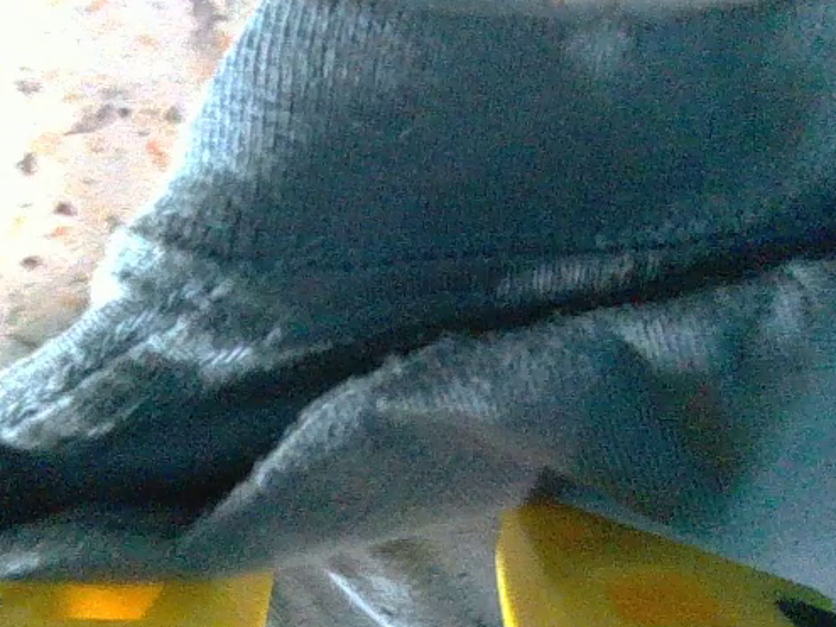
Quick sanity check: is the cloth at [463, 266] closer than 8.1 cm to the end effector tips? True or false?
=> True.
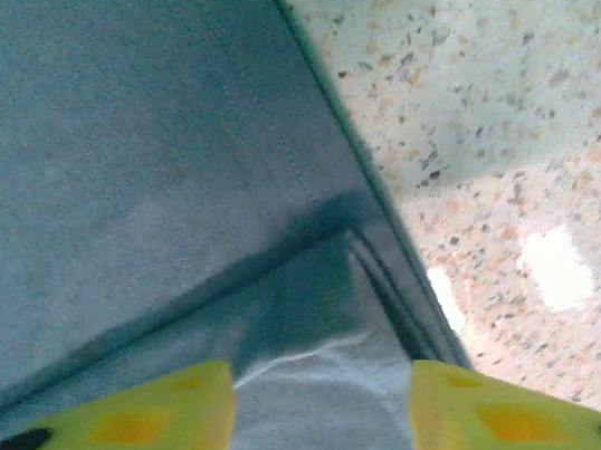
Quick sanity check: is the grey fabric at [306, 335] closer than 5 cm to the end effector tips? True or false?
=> True.
